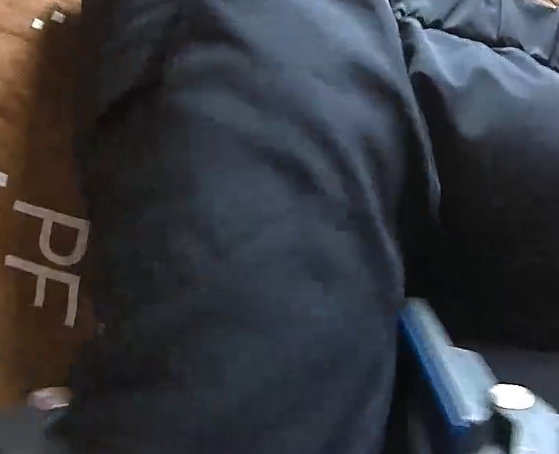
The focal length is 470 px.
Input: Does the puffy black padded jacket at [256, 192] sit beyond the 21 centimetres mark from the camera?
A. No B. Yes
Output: A
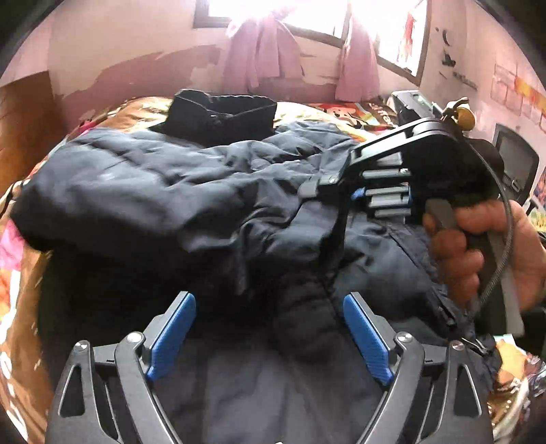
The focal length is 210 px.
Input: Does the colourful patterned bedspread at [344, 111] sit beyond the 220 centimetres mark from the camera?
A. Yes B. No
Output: B
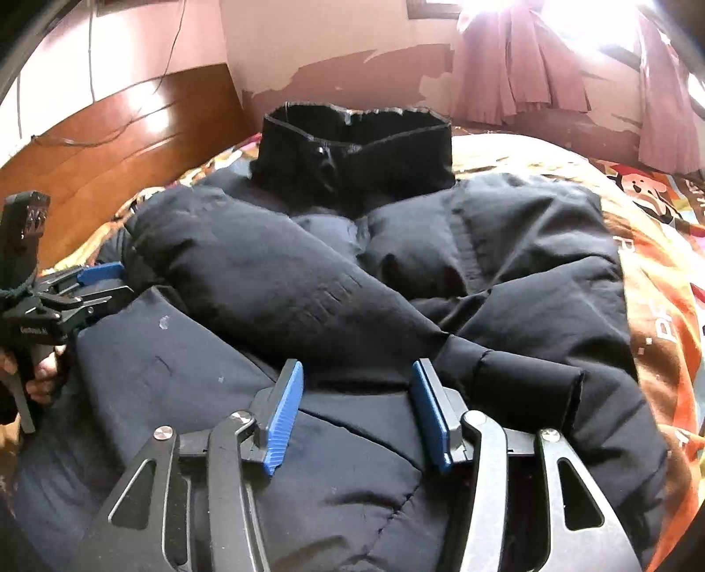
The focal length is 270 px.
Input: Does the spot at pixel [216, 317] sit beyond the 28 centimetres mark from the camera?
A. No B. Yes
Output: A
